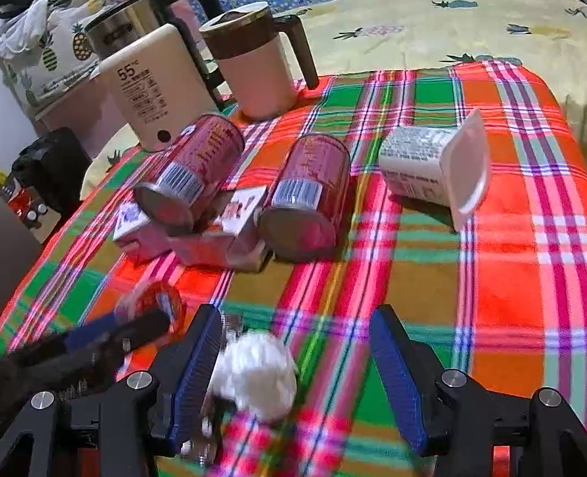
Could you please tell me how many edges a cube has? A cube has 12 edges.
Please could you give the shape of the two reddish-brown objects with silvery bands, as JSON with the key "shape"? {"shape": "cylinder"}
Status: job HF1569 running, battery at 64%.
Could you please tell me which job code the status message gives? The status message gives the job code HF1569.
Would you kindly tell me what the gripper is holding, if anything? The gripper doesn't appear to be holding anything, as its black fingers are open.
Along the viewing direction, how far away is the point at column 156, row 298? About 0.218m
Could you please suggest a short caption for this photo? Assorted items on a striped tablecloth
